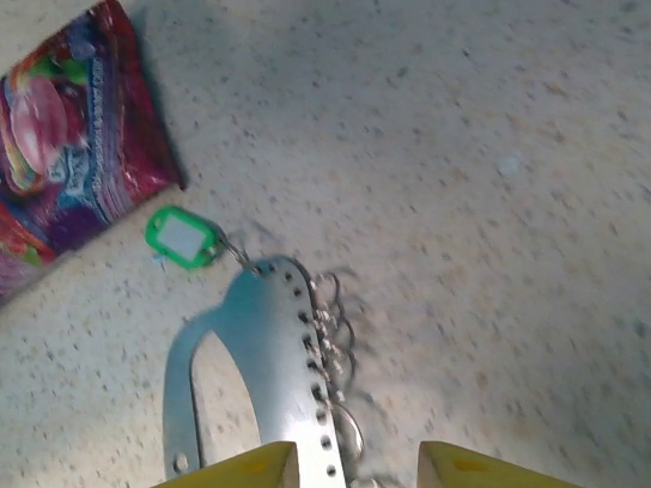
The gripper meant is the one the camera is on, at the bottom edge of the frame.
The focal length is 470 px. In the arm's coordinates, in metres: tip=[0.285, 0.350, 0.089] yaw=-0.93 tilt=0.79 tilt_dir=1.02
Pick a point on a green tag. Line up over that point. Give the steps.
Green tag: at (177, 233)
Where the gripper would land: (435, 444)
Error right in the picture: about -0.117 m
Error up in the picture: about 0.094 m
Picture right, in the arm's axes = (cos(yaw), sin(yaw)) = (cos(-0.93), sin(-0.93)) = (0.598, -0.802)
Picture up, in the arm's axes = (-sin(yaw), cos(yaw)) = (0.802, 0.598)
Move = error right * picture right + error up * picture up = -0.117 * (0.598, -0.802) + 0.094 * (0.802, 0.598) = (0.005, 0.150) m
Target = tip + move = (0.285, 0.350) + (0.005, 0.150) = (0.290, 0.500) m
Distance to move = sqrt(0.005^2 + 0.150^2) = 0.150 m
Lined up before moving (within 0.02 m)? 0.150 >= 0.02, so no
